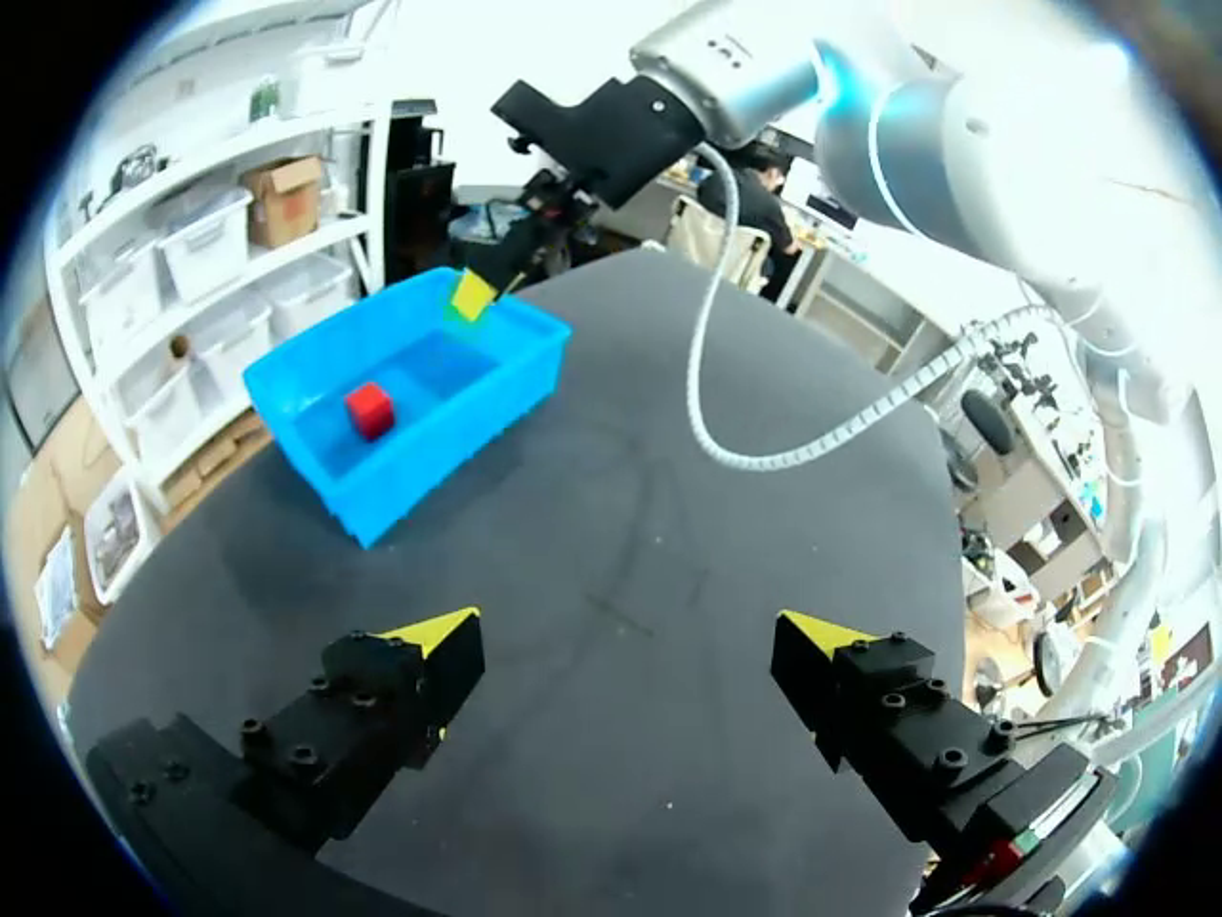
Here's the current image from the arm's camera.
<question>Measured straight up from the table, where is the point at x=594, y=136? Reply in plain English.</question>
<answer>Its height is 23.0 cm.</answer>
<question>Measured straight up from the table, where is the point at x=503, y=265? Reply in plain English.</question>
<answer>It's 15.4 cm up.</answer>
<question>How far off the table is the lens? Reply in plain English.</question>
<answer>The camera is at 24.1 cm.</answer>
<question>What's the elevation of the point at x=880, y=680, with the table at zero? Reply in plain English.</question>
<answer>Its height is 18.6 cm.</answer>
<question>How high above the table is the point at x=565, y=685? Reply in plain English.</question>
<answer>Its height is 0.0 cm.</answer>
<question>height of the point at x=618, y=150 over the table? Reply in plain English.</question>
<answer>It's 22.5 cm up.</answer>
